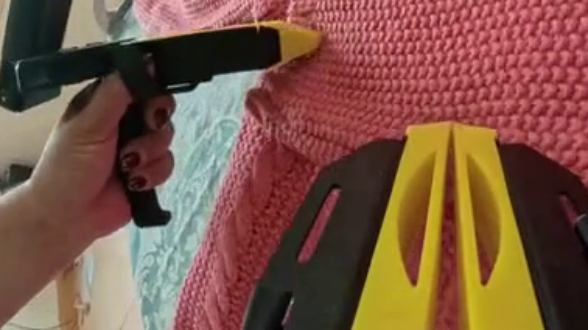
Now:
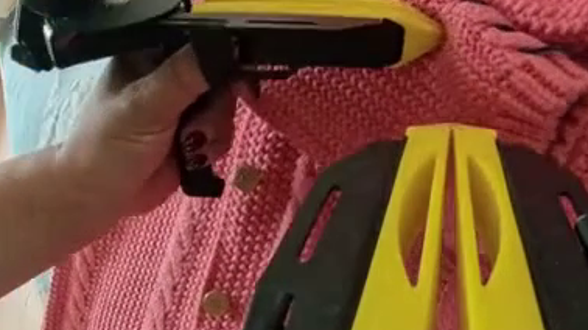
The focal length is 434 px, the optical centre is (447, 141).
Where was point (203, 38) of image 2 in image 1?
moved
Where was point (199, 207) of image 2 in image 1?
out of view
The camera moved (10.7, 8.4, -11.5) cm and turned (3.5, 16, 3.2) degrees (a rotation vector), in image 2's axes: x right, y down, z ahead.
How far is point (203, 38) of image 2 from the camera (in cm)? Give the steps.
In image 1: it moved, so can't triangulate
Depth ≈ 15.7 cm
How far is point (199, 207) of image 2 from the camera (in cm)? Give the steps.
In image 1: out of view, so can't triangulate
Depth ≈ 30.4 cm
